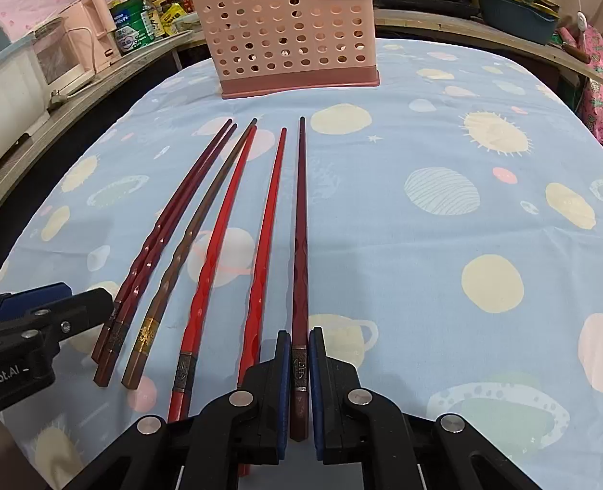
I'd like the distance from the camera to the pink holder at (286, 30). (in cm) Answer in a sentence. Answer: It's about 24.5 cm away.
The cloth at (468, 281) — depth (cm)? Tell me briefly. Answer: About 13.0 cm.
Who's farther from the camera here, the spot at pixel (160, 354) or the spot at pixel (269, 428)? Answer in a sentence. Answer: The spot at pixel (160, 354) is deeper.
